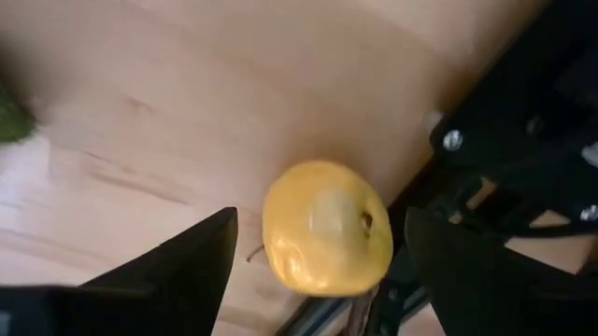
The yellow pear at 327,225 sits 4.2cm from the gripper's fingertips.
